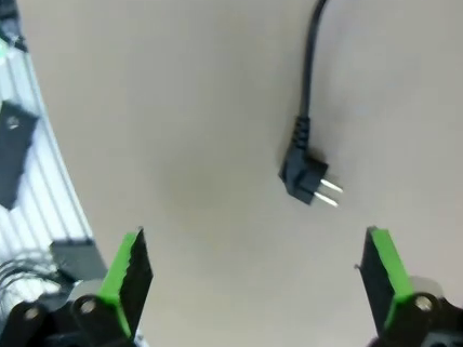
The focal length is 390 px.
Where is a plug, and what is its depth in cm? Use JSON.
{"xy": [302, 173], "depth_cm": 29.1}
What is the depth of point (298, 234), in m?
0.330
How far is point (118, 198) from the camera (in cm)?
32.9
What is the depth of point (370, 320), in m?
0.345
